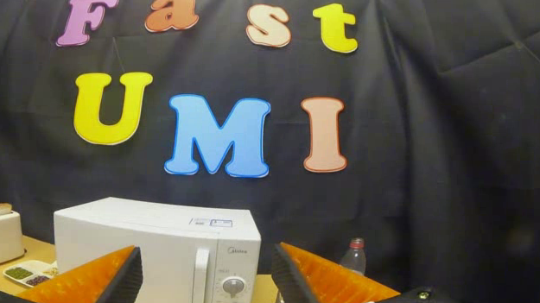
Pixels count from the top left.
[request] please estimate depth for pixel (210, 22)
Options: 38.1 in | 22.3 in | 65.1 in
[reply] 38.1 in
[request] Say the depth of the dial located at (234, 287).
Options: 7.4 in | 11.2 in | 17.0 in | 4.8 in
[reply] 17.0 in
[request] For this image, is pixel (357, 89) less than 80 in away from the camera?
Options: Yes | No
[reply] Yes
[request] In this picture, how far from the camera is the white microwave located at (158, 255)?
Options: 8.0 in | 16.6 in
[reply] 16.6 in
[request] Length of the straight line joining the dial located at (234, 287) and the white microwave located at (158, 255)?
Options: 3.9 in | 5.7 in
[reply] 5.7 in
